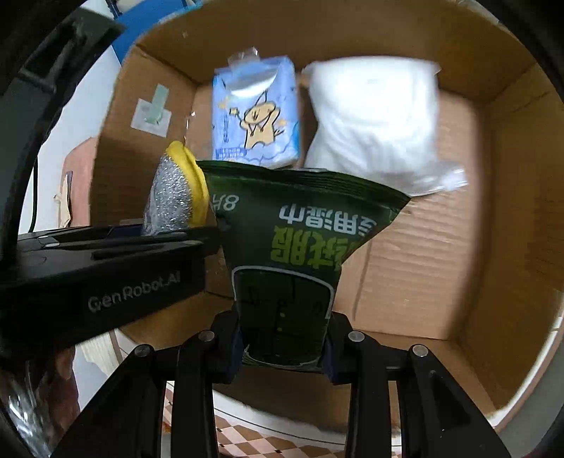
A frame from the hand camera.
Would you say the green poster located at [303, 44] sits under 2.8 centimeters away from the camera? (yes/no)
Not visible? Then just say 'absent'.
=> absent
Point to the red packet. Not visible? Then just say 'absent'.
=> absent
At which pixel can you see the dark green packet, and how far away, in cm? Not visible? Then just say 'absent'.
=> [299, 246], 6.8 centimeters
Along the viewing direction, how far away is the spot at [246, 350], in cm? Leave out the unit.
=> 8.9
